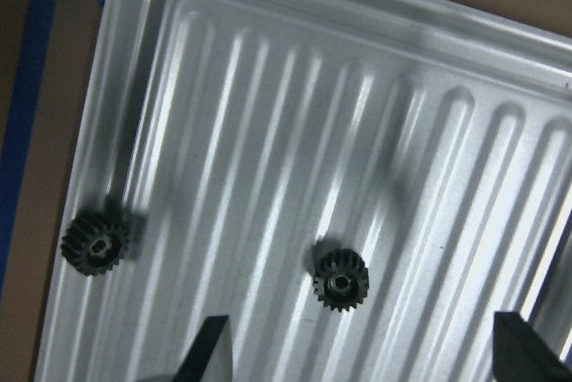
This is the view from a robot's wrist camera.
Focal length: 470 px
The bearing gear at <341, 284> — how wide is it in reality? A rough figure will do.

~2 centimeters.

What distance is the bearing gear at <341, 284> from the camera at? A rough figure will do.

~18 centimeters.

